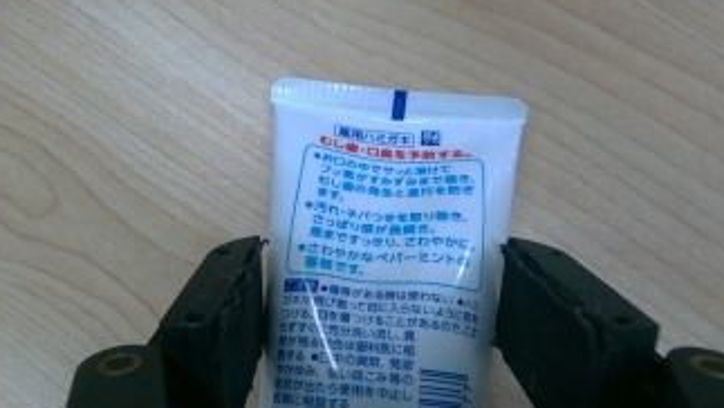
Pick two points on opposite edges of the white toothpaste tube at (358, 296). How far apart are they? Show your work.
Real size ≈ 4.2 cm
Endpoints: (271, 293), (499, 302)
Apparent size = sqrt((499 - 271)^2 + (302 - 293)^2) = 228 px
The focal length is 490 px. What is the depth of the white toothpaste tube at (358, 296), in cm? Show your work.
Depth = focal length * real size / apparent size = 490 * 4.2 / 228 = 9.0 cm
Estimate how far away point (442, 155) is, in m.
0.095
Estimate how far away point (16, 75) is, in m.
0.129
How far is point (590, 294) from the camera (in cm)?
7.3
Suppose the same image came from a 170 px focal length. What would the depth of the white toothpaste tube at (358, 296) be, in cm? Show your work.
Depth = focal length * real size / apparent size = 170 * 4.2 / 228 = 3.1 cm
